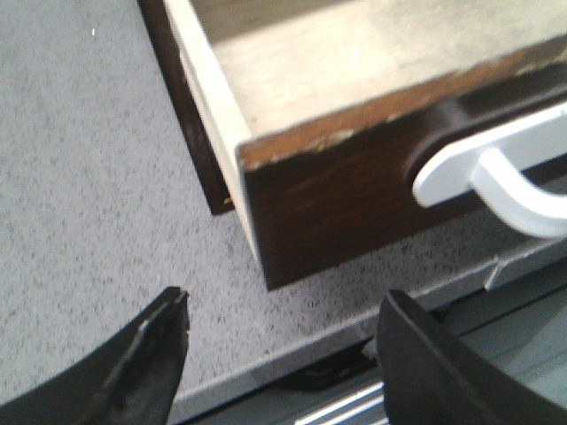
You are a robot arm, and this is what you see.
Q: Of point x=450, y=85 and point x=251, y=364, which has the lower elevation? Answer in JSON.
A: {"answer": "point x=251, y=364"}
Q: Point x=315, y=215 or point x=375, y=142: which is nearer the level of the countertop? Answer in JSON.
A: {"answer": "point x=315, y=215"}
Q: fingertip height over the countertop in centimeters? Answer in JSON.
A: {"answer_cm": 15.9}
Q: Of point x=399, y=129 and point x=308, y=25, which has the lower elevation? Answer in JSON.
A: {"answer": "point x=308, y=25"}
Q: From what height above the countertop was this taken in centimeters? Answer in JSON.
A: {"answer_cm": 27.1}
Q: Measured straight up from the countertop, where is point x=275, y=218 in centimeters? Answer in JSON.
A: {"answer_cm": 16.3}
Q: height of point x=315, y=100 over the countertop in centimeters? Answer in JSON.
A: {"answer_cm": 12.2}
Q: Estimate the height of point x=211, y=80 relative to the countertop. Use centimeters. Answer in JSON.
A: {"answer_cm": 17.8}
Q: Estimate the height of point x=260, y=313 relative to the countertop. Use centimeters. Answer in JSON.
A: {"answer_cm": 0.0}
